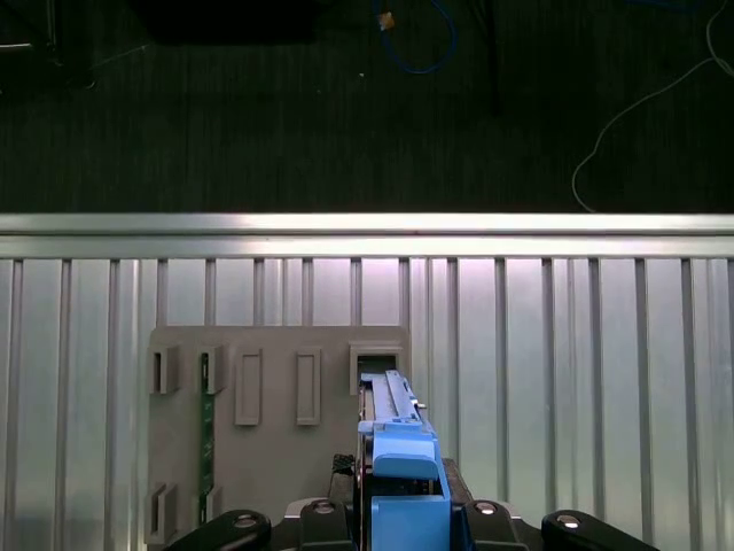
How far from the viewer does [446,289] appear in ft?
1.232

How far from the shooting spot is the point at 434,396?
0.371 m

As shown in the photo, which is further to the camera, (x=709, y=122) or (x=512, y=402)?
(x=709, y=122)

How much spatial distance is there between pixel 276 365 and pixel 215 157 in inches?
38.52

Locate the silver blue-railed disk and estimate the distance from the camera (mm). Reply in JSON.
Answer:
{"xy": [403, 481], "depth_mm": 121}

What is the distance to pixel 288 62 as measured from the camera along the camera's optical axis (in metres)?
1.200

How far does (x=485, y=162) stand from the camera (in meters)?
1.203

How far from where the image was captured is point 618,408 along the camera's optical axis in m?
0.375

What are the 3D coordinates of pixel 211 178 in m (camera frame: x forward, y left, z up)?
(1.187, 0.409, 0.270)

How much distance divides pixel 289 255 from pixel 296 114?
0.935 metres

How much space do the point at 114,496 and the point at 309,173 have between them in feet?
3.109

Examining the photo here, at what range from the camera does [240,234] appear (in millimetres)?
370

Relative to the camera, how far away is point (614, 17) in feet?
4.045

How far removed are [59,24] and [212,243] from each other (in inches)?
48.13

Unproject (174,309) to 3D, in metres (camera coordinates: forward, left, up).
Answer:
(0.368, 0.157, -0.023)

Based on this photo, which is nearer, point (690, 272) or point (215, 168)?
point (690, 272)

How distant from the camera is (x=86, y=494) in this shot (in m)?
0.361

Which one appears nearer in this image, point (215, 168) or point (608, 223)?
point (608, 223)
